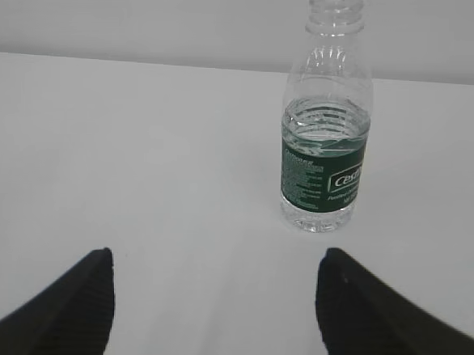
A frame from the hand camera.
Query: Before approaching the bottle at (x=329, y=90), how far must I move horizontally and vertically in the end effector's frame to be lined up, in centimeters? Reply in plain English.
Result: Aligning the claw with the bottle at (x=329, y=90) in the gripper's own frame takes 7.5 cm to the right and 2.1 cm up.
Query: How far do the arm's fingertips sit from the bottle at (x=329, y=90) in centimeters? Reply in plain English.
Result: The Euclidean distance from the gripper fingertips to the bottle at (x=329, y=90) is 16.3 cm.
